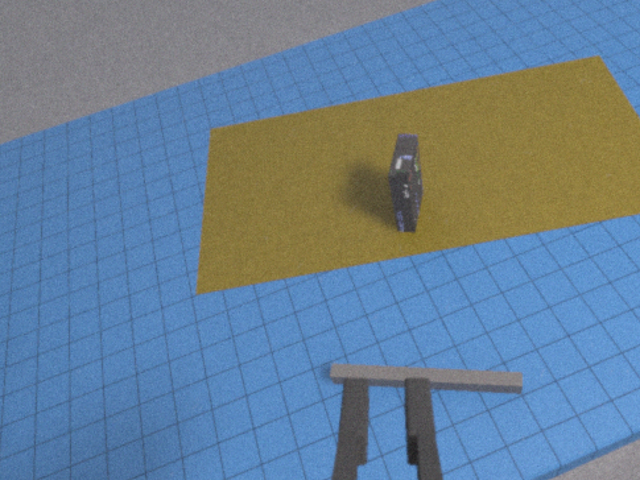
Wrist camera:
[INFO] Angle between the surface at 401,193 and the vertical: 0 degrees
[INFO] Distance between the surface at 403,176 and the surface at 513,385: 164 millimetres
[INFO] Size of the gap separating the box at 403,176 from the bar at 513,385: 123 millimetres
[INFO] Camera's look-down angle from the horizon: 51 degrees
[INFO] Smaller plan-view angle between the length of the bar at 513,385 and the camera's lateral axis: 10 degrees
